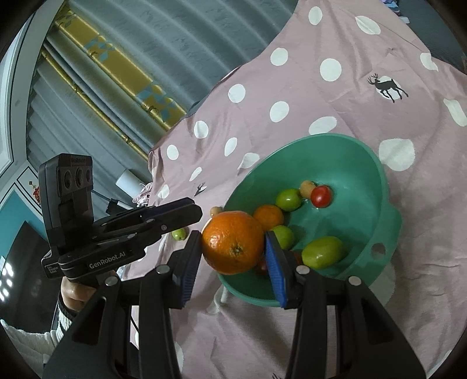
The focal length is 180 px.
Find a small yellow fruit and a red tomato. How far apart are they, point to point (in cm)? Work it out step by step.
Small yellow fruit: pixel (307, 186), depth ≈ 24.1 cm
Red tomato: pixel (321, 195), depth ≈ 21.2 cm
Gap in the image plane ≈ 1.5 cm
Depth gap = 24.1 − 21.2 = 2.9 cm
Straight-line distance = √(gap in the image plane² + depth gap²) = √(1.5² + 2.9²) = 3.3 cm
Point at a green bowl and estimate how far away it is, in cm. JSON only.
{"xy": [360, 216], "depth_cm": 16.8}
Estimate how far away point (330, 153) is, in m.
0.20
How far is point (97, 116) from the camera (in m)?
1.05
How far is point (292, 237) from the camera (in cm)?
20.6
